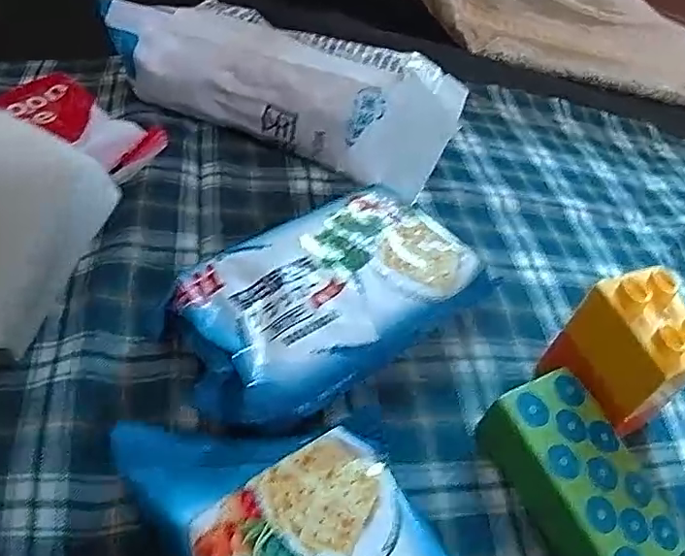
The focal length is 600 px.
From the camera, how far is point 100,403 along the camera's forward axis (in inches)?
5.20

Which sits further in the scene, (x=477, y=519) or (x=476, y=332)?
(x=476, y=332)

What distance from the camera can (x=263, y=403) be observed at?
4.95 inches

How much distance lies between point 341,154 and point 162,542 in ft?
0.475

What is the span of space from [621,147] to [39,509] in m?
0.328

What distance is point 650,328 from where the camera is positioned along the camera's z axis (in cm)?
14.2

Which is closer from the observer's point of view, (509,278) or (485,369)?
(485,369)

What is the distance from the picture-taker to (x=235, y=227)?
18.7 centimetres

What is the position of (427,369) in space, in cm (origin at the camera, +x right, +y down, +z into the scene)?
(2.4, 2.5, 16.3)

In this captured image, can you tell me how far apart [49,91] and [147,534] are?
0.512ft

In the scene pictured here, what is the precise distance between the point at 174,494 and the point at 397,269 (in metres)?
0.082

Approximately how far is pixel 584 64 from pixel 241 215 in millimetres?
294

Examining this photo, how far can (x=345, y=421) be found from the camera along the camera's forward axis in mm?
145

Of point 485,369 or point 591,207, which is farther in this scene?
point 591,207

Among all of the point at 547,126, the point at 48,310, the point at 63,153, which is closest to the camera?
the point at 63,153

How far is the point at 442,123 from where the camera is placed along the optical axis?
0.220 metres

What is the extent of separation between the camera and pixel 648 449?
6.39 inches

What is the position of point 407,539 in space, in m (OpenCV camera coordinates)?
(0.013, 0.047, 0.102)

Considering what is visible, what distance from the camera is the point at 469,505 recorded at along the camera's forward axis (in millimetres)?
136

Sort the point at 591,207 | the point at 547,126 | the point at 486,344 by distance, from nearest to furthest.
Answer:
the point at 486,344
the point at 591,207
the point at 547,126

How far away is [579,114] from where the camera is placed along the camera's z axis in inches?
12.71

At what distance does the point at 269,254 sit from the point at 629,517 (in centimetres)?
11.1

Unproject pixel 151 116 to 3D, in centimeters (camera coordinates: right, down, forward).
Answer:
(-7.2, -6.5, 22.0)
